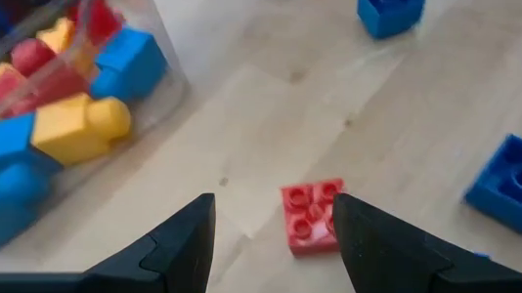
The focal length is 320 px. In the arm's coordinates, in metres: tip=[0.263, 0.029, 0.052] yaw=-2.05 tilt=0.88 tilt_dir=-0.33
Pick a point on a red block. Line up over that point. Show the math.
Red block: pixel (308, 198)
Going straight down, the gripper lands at: (285, 253)
Gap right in the image ≈ 0.014 m
Gap up in the image ≈ 0.022 m
Image right, in the arm's axes = (cos(yaw), sin(yaw)) = (cos(-2.05), sin(-2.05)) = (-0.461, -0.887)
Image up, in the arm's axes = (-sin(yaw), cos(yaw)) = (0.887, -0.461)
Move = gap right × image right + gap up × image up = 0.014 × (-0.461, -0.887) + 0.022 × (0.887, -0.461) = (0.013, -0.023) m
Goal = tip + move = (0.263, 0.029) + (0.013, -0.023) = (0.276, 0.006) m
Length of the move = √(0.013² + (-0.023)²) = 0.026 m
Lined up to begin with (within 0.02 m)? 0.026 ≥ 0.02, so no
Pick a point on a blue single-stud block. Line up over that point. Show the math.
Blue single-stud block: pixel (390, 0)
Going straight down, the gripper lands at: (285, 253)
Gap right in the image ≈ 0.084 m
Gap up in the image ≈ 0.157 m
Image right, in the arm's axes = (cos(yaw), sin(yaw)) = (cos(-2.05), sin(-2.05)) = (-0.461, -0.887)
Image up, in the arm's axes = (-sin(yaw), cos(yaw)) = (0.887, -0.461)
Move = gap right × image right + gap up × image up = 0.084 × (-0.461, -0.887) + 0.157 × (0.887, -0.461) = (0.101, -0.147) m
Goal = tip + move = (0.263, 0.029) + (0.101, -0.147) = (0.364, -0.118) m
Length of the move = √(0.101² + (-0.147)²) = 0.178 m
Lined up to begin with (within 0.02 m)? 0.178 ≥ 0.02, so no
